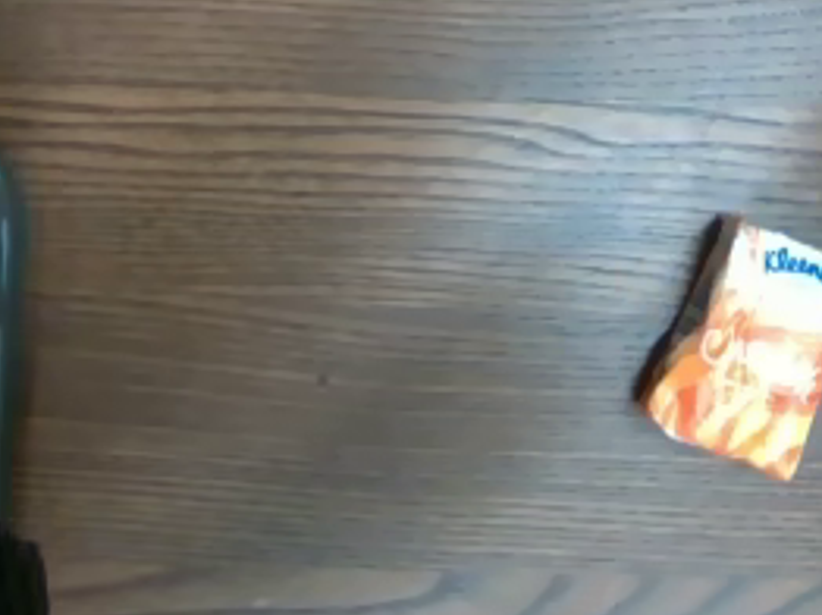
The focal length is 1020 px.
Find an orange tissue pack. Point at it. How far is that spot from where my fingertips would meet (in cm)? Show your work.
Where the fingertips would meet: pixel (507, 580), depth ≈ 9.5 cm
Orange tissue pack: pixel (741, 371), depth ≈ 32.5 cm
Ahead = object depth − fingertip depth = 32.5 − 9.5 = 23.0 cm
Right of the fingertips ≈ 7.2 cm
Down from the fingertips ≈ 1.5 cm
Straight-line distance = √(ahead² + right² + down²) = √(23.0² + 7.2² + 1.5²) = 24.1 cm
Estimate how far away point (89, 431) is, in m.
0.348
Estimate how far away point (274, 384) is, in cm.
35.0
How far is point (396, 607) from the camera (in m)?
0.353
